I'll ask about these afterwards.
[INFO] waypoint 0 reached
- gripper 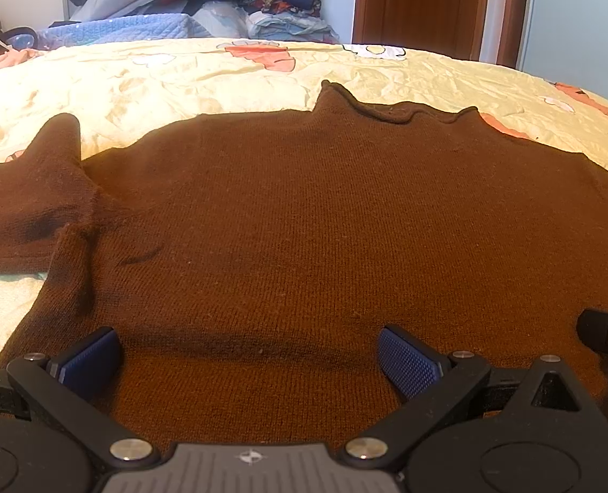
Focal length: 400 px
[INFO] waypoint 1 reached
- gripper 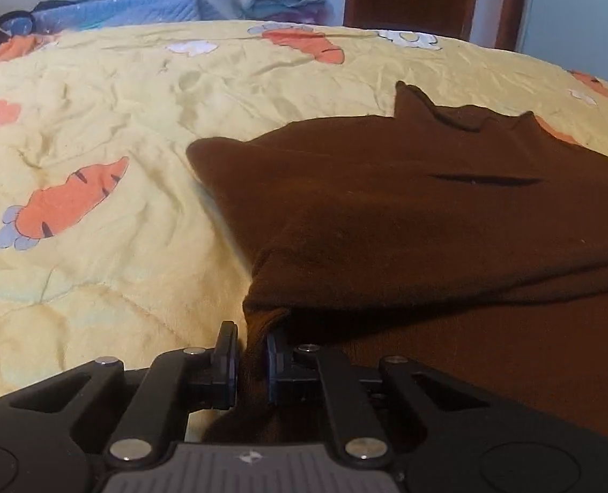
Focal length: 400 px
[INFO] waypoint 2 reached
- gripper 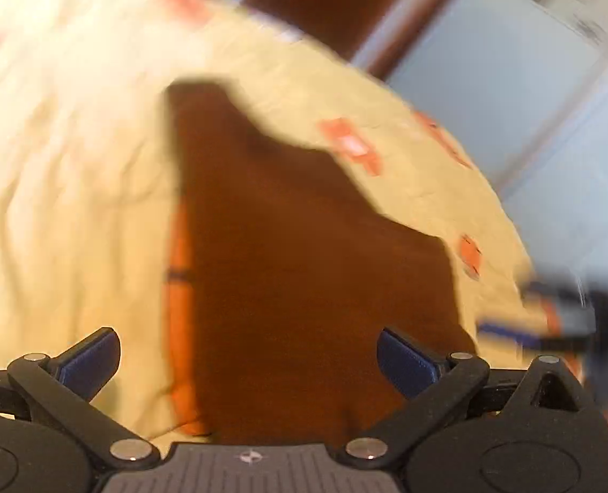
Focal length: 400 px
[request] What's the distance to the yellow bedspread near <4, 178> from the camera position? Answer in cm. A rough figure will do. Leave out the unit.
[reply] 17
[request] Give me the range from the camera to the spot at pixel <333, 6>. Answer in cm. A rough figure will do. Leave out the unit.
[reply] 230
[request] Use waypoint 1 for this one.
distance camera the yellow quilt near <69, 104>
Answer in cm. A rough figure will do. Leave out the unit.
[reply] 30
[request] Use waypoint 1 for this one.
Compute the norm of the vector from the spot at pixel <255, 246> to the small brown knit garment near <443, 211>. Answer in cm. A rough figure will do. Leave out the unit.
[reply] 10
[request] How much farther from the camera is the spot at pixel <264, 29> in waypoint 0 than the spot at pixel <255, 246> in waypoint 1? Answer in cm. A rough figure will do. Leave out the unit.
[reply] 156
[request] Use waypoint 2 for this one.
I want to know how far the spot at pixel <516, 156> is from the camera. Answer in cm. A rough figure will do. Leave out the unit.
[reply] 103
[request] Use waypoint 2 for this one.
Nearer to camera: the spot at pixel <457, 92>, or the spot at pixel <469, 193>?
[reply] spot at pixel <469, 193>
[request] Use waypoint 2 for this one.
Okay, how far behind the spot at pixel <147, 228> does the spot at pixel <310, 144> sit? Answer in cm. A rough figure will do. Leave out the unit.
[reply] 19
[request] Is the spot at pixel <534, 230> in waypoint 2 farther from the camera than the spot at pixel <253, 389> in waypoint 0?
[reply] Yes
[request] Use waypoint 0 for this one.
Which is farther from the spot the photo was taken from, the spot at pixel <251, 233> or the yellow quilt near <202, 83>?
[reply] yellow quilt near <202, 83>
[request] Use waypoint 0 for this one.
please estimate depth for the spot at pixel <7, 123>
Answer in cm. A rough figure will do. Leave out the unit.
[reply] 29
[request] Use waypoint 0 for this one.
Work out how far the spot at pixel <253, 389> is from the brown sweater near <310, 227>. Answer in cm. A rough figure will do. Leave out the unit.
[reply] 9
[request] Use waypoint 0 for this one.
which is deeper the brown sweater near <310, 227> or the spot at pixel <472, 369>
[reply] brown sweater near <310, 227>
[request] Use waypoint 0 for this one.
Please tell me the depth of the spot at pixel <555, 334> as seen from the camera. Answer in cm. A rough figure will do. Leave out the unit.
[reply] 16
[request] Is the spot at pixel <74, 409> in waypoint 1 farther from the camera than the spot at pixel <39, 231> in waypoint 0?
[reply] No
